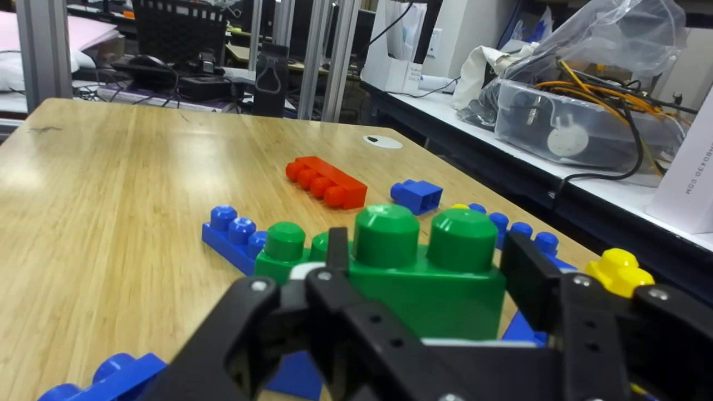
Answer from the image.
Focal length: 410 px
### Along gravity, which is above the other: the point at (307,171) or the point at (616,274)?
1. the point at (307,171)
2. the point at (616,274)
2

